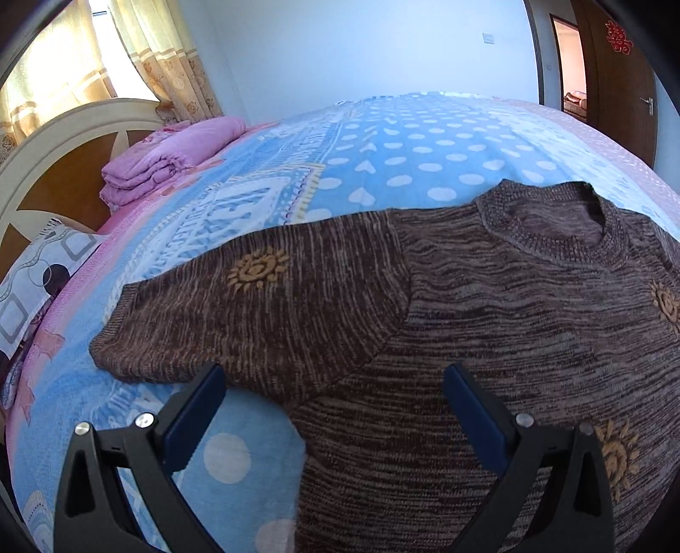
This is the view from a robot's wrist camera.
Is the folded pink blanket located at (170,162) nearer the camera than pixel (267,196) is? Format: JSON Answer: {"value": false}
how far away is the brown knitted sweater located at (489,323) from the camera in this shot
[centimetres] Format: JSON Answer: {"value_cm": 12.7}
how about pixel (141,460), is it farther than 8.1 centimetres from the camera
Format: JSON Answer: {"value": false}
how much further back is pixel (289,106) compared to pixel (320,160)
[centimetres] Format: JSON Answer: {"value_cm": 134.2}
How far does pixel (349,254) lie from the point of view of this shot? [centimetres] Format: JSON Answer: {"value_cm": 19.8}
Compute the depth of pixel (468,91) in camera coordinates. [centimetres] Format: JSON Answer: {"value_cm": 134.0}
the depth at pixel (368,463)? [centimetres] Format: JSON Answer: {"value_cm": 9.6}
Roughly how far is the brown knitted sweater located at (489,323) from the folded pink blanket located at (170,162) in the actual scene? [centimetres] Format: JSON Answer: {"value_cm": 88.8}
